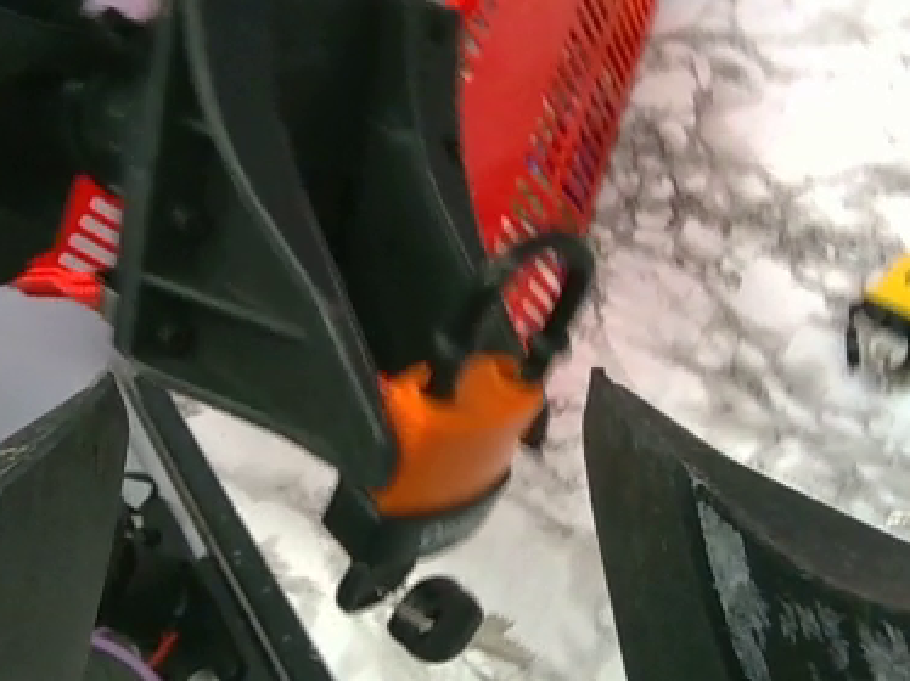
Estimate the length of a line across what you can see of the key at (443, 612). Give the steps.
True span ≈ 2.1 cm
Endpoints: (406, 649), (465, 591)
Apparent span = √((465 - 406)² + (649 - 591)²) = 83 px
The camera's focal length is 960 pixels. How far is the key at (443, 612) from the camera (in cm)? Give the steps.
Distance from the camera = focal length × true span / apparent span = 960 × 2.1 / 83 = 24.3 cm
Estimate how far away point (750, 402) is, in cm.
54.3
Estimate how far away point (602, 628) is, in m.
0.523
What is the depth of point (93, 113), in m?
0.284
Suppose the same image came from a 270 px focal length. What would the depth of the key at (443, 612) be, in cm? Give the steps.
Distance from the camera = focal length × true span / apparent span = 270 × 2.1 / 83 = 6.8 cm
